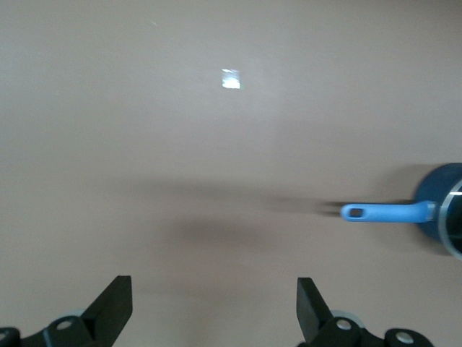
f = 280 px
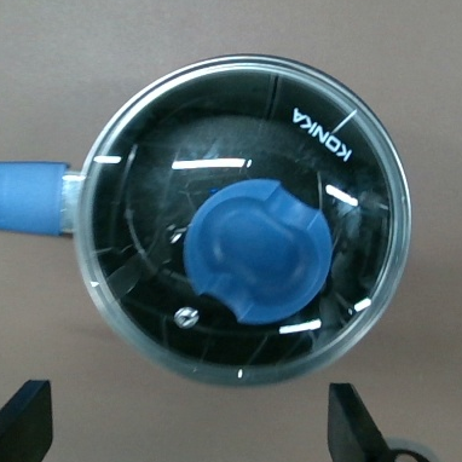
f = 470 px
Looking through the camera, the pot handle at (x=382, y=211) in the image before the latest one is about 44 centimetres away.
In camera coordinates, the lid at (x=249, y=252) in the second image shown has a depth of 19 centimetres.
